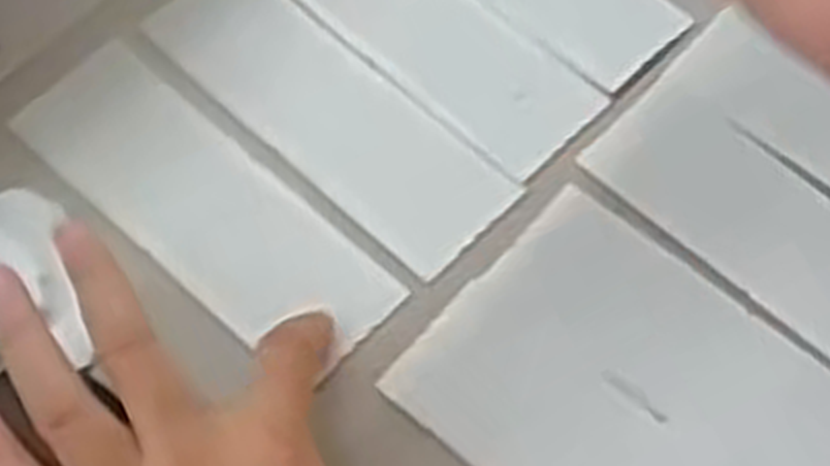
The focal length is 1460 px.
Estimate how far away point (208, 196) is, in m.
0.50
